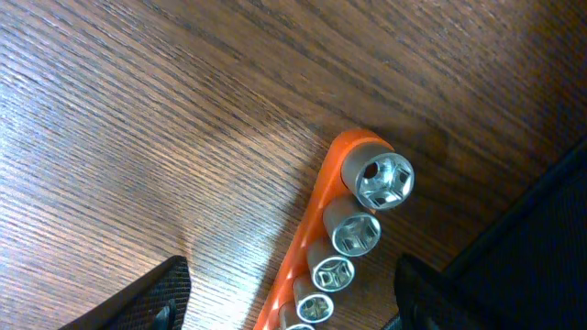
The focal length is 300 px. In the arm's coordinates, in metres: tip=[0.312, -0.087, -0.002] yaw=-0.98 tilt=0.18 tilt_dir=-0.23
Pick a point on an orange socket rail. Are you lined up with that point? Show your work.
Orange socket rail: pixel (331, 188)
Spot straight below the gripper: (291, 270)
Offset right in the image: about 0.012 m
Offset up in the image: about 0.028 m
Image right, in the arm's axes = (cos(yaw), sin(yaw)) = (cos(-0.98), sin(-0.98)) = (0.557, -0.830)
Image up, in the arm's axes = (-sin(yaw), cos(yaw)) = (0.830, 0.557)
Move = offset right * image right + offset up * image up = 0.012 * (0.557, -0.830) + 0.028 * (0.830, 0.557) = (0.030, 0.006) m
New position = tip + move = (0.312, -0.087) + (0.030, 0.006) = (0.342, -0.081) m
Distance to move = sqrt(0.030^2 + 0.006^2) = 0.031 m
Lined up (within 0.02 m)? 0.031 >= 0.02, so no
